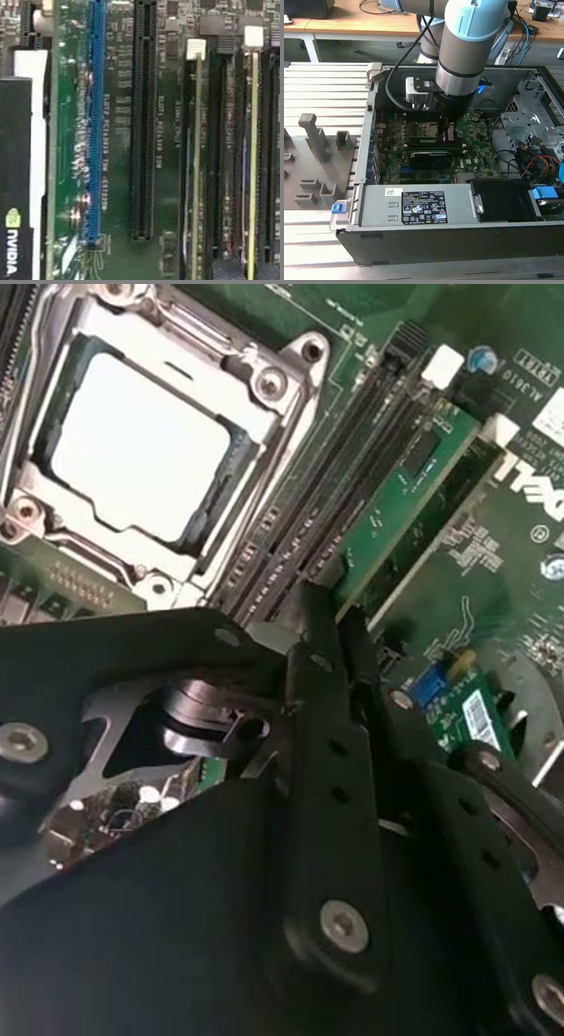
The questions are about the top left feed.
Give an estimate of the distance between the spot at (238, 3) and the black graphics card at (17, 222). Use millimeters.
My estimate is 118 millimeters.
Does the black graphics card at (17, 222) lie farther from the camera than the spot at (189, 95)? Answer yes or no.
no
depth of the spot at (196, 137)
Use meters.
That's 0.184 meters.
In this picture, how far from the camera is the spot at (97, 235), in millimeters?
Around 199 millimeters.
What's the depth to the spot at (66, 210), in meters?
Estimated at 0.146 meters.
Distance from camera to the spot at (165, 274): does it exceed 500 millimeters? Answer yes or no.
no
